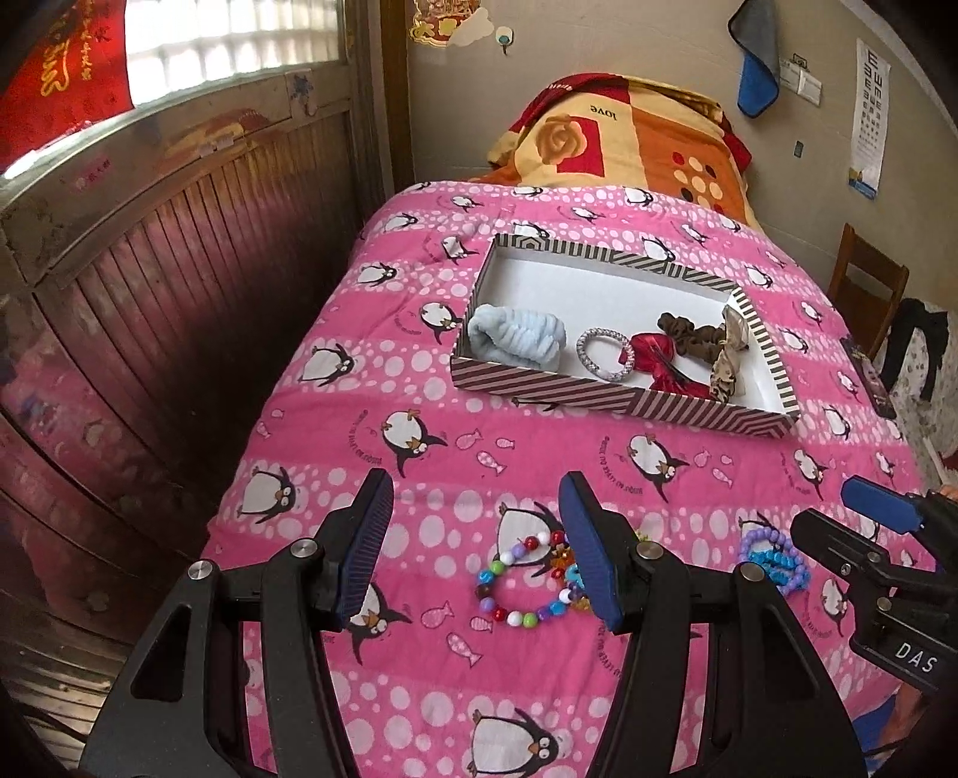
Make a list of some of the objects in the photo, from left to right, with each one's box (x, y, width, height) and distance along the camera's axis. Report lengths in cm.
1. striped cardboard box: [450, 234, 350, 204]; 28.8 cm
2. colorful beaded bracelet: [475, 531, 114, 98]; 19.2 cm
3. orange blanket: [478, 73, 282, 156]; 55.4 cm
4. red hair bow: [619, 333, 92, 66]; 31.1 cm
5. brown scrunchie: [657, 312, 69, 54]; 33.2 cm

